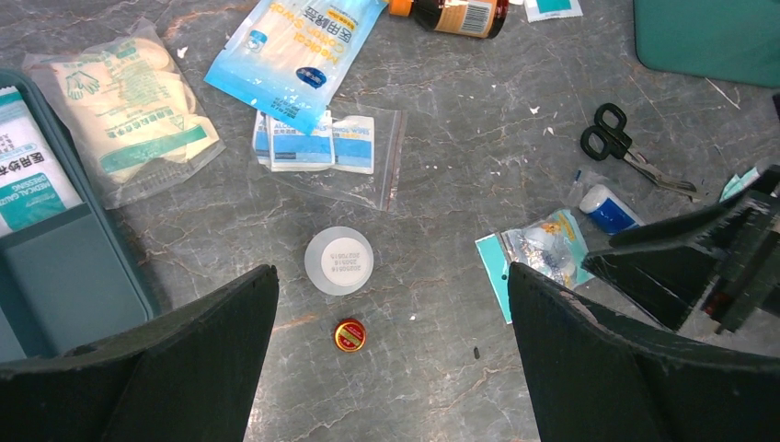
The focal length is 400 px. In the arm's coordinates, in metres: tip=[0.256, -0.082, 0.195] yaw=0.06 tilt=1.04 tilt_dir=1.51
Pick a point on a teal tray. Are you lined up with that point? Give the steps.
Teal tray: at (76, 298)
Spot straight below the gripper: (363, 275)
Error right in the image ≈ -0.196 m
Error up in the image ≈ -0.015 m
Image right, in the arm's axes = (cos(yaw), sin(yaw)) = (cos(0.06), sin(0.06)) = (0.998, 0.060)
Image up, in the arm's axes = (-sin(yaw), cos(yaw)) = (-0.060, 0.998)
Move = error right * image right + error up * image up = -0.196 * (0.998, 0.060) + (-0.015) * (-0.060, 0.998) = (-0.195, -0.027) m
Goal = tip + move = (0.256, -0.082) + (-0.195, -0.027) = (0.061, -0.109) m
Length of the move = sqrt((-0.195)^2 + (-0.027)^2) = 0.197 m
Lined up (within 0.02 m)? 0.197 >= 0.02, so no
